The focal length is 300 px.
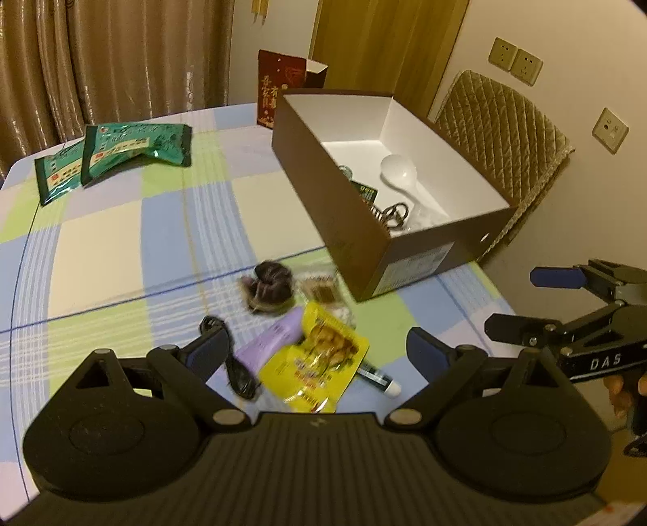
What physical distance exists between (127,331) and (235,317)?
127 millimetres

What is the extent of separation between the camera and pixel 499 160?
2.292 feet

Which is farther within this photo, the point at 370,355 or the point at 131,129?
the point at 131,129

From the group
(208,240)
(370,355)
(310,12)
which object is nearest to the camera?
(370,355)

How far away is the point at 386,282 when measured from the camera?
1.101ft

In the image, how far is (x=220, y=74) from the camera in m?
1.248

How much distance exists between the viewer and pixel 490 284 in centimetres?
40.9

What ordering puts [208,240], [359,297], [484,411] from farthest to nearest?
[208,240] > [359,297] > [484,411]

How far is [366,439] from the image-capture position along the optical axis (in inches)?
2.08

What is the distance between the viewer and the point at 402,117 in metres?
0.525

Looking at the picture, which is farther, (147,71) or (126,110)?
(126,110)

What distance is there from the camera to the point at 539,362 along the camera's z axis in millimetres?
73

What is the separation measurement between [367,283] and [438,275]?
144 millimetres

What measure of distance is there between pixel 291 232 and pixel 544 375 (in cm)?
36.3

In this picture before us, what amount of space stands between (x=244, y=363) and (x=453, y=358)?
0.224 metres

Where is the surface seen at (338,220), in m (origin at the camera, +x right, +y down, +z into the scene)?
(0.024, -0.043, 0.346)

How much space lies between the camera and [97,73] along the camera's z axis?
0.887 metres

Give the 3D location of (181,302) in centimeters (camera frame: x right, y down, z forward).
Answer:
(-15.4, 5.1, 31.5)

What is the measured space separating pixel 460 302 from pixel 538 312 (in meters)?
0.645

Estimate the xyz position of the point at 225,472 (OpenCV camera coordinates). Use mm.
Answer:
(-17, 39, 42)

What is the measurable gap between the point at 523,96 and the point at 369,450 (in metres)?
0.894

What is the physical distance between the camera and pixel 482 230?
13.71 inches

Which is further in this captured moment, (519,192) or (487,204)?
(519,192)
